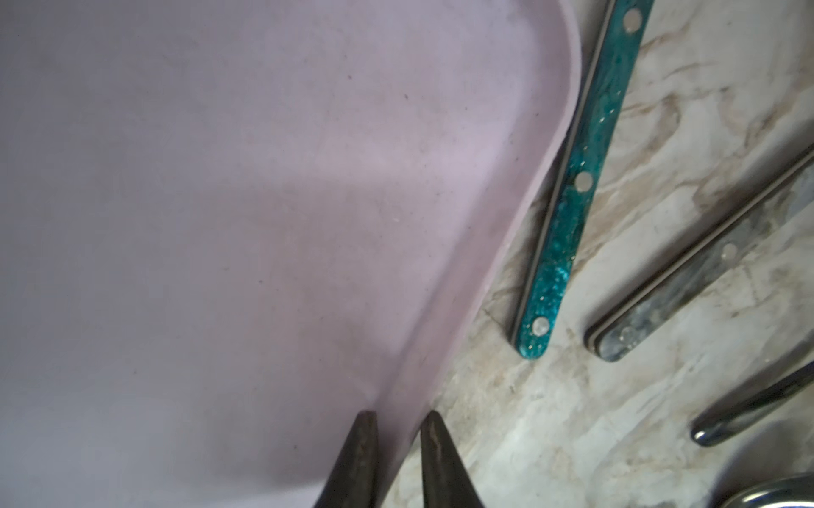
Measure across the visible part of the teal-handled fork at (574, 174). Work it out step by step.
Real size ~ 1.3 cm
Endpoints: (558, 170), (597, 181)
Size in pixels = sqrt((597 - 558)**2 + (181 - 170)**2) = 41 px
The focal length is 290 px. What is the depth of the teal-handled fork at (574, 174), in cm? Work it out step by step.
Depth = focal length * real size / size in pixels = 290 * 1.3 / 41 = 9.2 cm
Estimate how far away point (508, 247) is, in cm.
8.5
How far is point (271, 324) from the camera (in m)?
0.087
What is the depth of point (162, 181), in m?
0.080
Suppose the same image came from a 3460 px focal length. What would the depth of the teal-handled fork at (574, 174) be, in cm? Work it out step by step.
Depth = focal length * real size / size in pixels = 3460 * 1.3 / 41 = 109.7 cm
